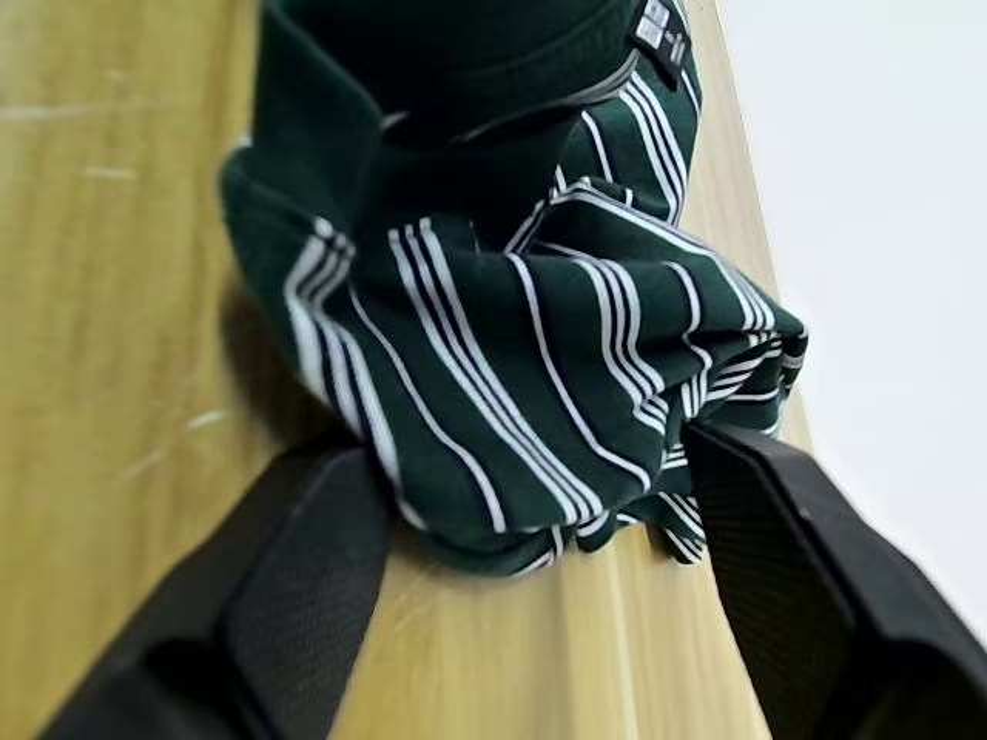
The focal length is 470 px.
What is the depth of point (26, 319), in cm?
7.0
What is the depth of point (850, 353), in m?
0.583
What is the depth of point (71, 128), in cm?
7.8
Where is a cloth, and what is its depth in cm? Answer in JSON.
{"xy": [495, 299], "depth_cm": 9.9}
